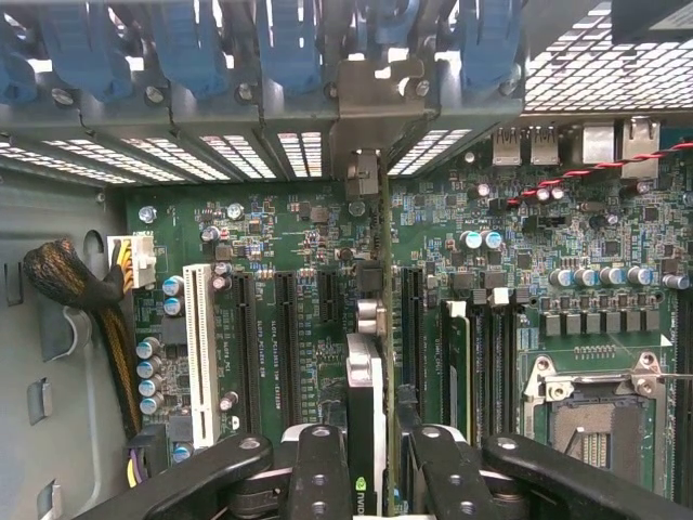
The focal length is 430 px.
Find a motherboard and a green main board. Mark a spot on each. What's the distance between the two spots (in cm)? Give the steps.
Motherboard: pixel (535, 308), depth ~ 21.5 cm
Green main board: pixel (434, 208), depth ~ 21.0 cm
Gap across the image ~ 7.2 cm
Depth gap = 21.5 - 21.0 = 0.5 cm
Distance = sqrt(gap across the image**2 + depth gap**2) = sqrt(7.2**2 + 0.5**2) = 7.2 cm
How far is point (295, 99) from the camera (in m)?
0.10
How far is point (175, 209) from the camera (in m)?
0.20
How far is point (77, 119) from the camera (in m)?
0.10
